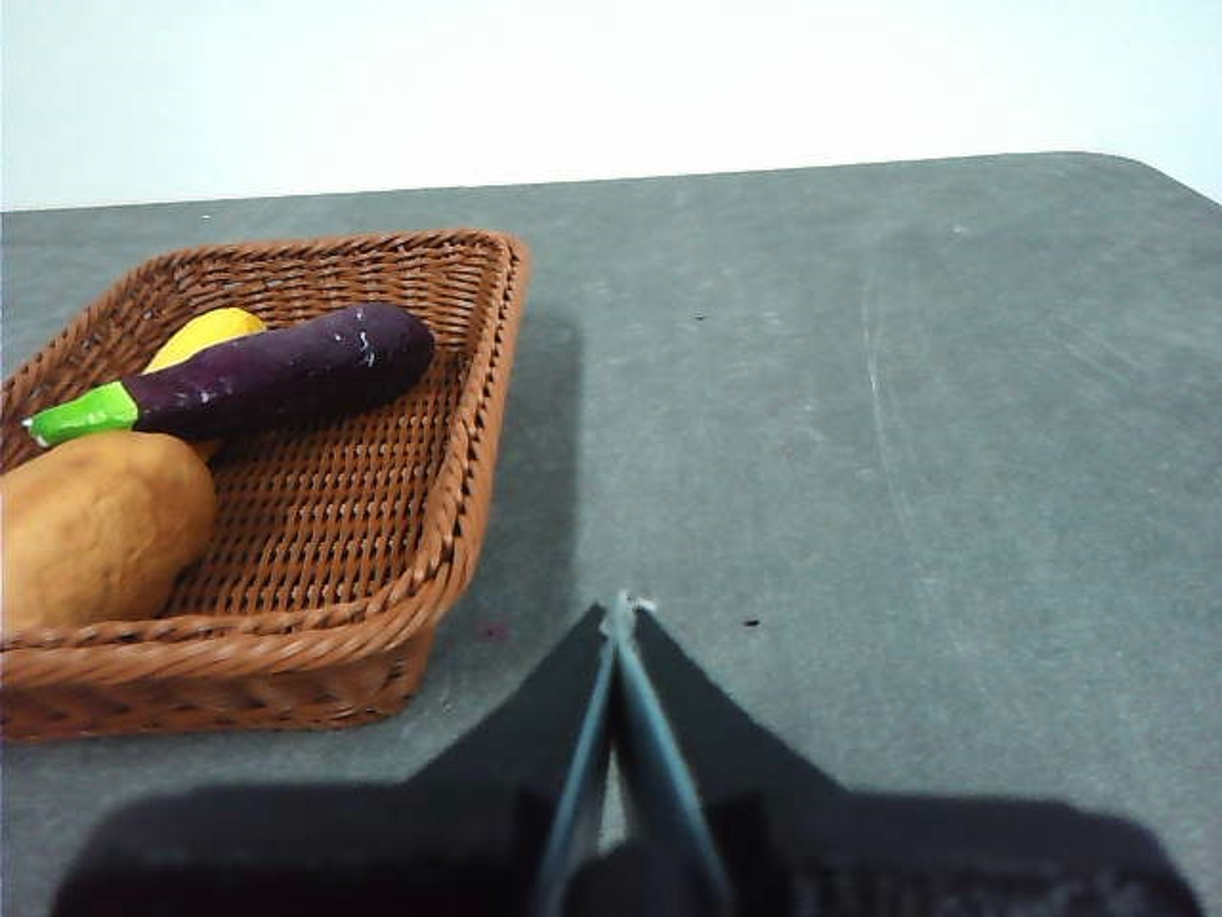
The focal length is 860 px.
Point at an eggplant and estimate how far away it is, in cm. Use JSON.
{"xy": [270, 375], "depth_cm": 33.8}
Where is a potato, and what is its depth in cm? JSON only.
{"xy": [96, 530], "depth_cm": 25.7}
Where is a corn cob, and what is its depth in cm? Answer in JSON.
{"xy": [207, 339], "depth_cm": 36.9}
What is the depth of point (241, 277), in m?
0.44
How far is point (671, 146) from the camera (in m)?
0.71
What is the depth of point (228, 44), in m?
0.66
